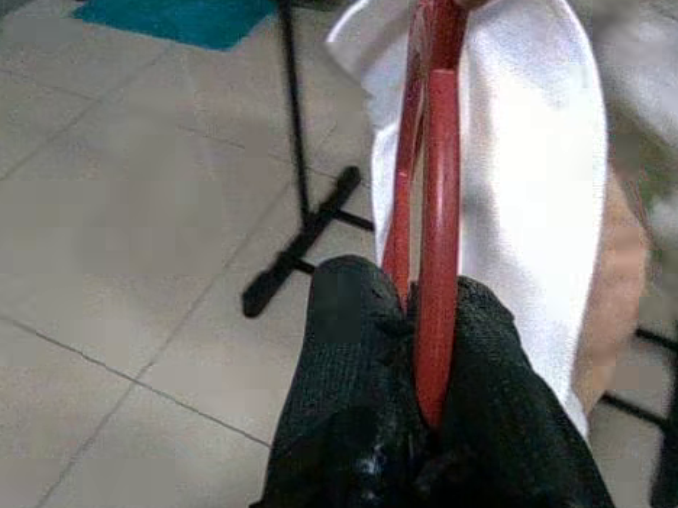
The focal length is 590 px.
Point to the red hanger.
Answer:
(436, 193)

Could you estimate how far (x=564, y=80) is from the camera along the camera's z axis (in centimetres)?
12.9

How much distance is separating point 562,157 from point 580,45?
2.4 centimetres

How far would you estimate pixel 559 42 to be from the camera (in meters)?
0.128

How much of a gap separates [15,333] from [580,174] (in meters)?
1.047

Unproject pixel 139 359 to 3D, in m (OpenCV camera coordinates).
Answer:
(-0.315, 0.168, 0.948)

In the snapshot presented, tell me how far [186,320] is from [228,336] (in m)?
0.080

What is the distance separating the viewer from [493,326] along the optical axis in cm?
7.0

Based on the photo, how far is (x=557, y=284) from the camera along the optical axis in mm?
124

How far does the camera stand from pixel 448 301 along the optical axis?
66 millimetres

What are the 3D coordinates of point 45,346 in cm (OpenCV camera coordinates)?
(-47.3, 14.9, 96.9)

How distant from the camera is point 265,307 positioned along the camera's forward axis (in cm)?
100.6

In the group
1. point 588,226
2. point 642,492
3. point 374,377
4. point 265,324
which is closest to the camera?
point 374,377

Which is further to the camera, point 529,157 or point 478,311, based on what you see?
point 529,157

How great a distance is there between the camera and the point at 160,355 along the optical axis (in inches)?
37.41

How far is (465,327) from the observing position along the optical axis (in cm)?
6.9

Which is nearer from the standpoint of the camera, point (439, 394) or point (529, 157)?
point (439, 394)

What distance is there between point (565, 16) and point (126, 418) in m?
0.894
